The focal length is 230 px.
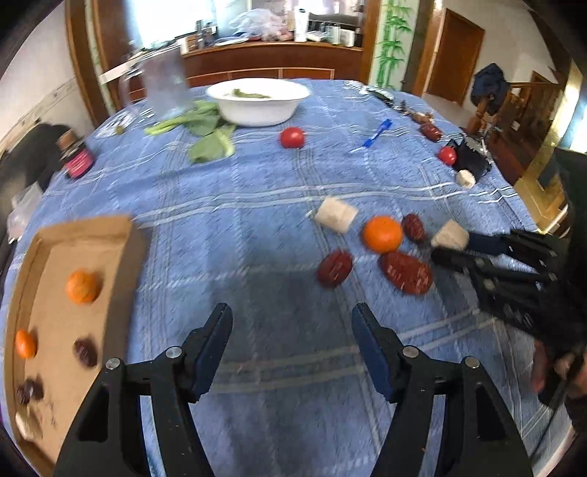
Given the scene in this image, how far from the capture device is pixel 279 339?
143mm

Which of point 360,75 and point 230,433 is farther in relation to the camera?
point 360,75

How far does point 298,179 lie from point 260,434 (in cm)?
22.7

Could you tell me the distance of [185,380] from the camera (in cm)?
6.1

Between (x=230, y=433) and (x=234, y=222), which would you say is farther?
(x=234, y=222)

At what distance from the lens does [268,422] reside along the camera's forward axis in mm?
111

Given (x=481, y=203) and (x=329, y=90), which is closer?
(x=481, y=203)

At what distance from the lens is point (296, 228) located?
0.194 meters

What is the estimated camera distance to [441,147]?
0.300m

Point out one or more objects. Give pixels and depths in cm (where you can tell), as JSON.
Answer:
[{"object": "long date", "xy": [405, 272], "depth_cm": 15.3}, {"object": "shallow cardboard tray", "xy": [92, 229]}, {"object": "dark date", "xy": [85, 353]}, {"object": "mandarin", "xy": [382, 234], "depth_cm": 16.8}]

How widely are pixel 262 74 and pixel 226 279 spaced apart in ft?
2.773

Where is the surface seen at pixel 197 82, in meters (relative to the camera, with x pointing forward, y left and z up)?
(0.662, 0.380, 0.658)

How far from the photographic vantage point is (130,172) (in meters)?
0.242

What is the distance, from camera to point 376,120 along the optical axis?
1.064 feet

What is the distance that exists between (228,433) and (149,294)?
0.400 ft

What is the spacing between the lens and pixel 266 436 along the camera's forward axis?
0.105 m

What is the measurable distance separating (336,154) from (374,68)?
2.900ft

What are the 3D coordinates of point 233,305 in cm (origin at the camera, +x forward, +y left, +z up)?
(15.5, 4.3, -4.2)
